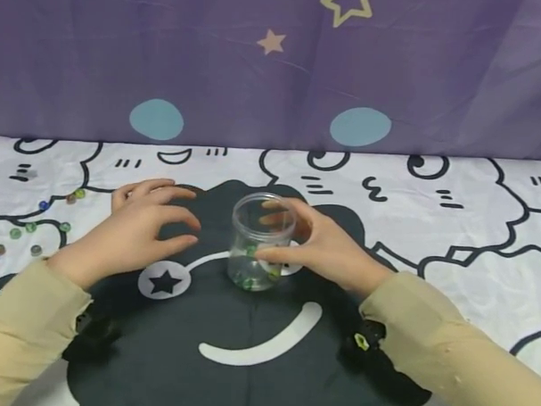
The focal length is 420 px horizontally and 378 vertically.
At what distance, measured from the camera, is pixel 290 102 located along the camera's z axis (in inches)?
24.49

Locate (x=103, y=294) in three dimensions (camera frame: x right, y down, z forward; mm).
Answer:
(-185, 113, 453)

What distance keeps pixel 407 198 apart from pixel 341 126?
0.149 m

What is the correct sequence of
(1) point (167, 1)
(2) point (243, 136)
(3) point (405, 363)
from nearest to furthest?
(3) point (405, 363), (1) point (167, 1), (2) point (243, 136)

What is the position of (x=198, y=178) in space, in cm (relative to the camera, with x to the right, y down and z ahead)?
(-10.6, -3.9, 61.4)

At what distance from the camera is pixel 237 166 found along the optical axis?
2.130ft

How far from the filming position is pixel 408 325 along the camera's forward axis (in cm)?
37.6

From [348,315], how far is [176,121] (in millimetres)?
390

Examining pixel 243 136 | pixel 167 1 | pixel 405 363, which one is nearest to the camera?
pixel 405 363

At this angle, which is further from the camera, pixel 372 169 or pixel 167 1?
pixel 372 169

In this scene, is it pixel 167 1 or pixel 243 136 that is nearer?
pixel 167 1

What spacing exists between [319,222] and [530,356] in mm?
258

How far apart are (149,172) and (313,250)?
0.316 metres

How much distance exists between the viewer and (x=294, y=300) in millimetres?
485

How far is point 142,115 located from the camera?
62.7 cm

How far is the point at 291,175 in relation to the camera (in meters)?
0.654

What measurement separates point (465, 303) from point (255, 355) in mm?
249

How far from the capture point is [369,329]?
0.405 m

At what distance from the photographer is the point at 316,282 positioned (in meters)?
0.510

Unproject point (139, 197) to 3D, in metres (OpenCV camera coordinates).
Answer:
(-0.128, -0.006, 0.403)

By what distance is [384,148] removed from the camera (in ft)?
2.302

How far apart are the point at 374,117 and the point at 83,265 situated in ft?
1.560

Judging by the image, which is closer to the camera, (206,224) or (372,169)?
(206,224)
